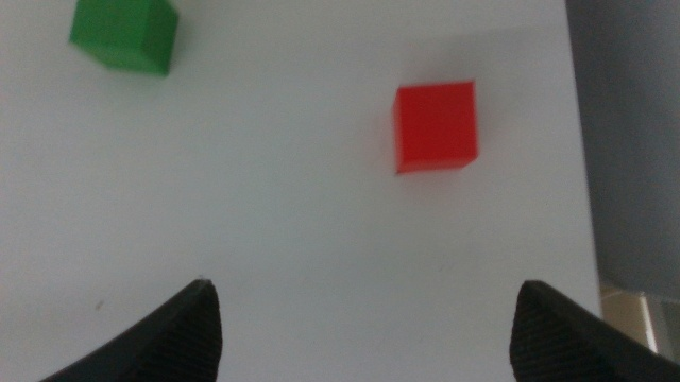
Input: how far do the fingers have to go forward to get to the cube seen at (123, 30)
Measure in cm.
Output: 23.9
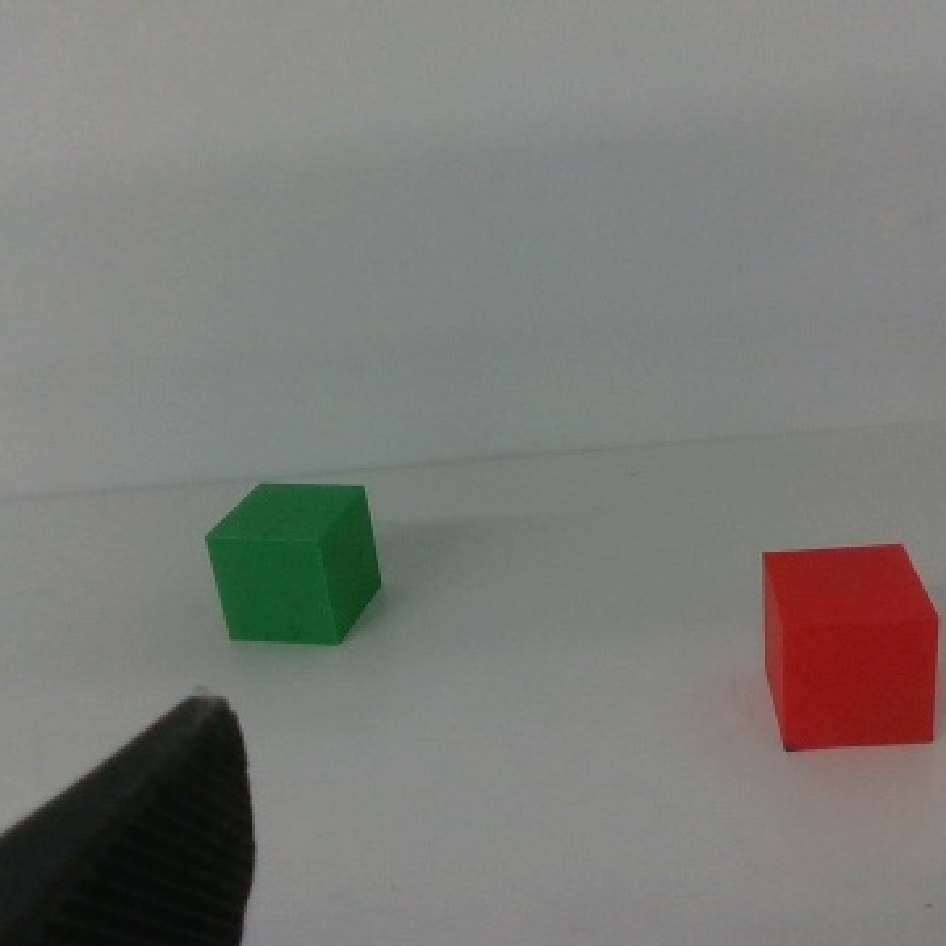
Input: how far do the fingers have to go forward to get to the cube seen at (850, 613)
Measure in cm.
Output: 24.4
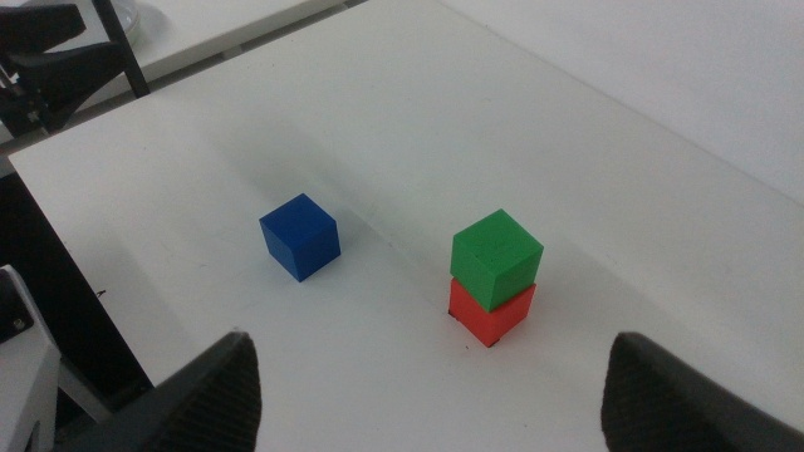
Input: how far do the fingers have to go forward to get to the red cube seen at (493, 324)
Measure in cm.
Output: 30.2
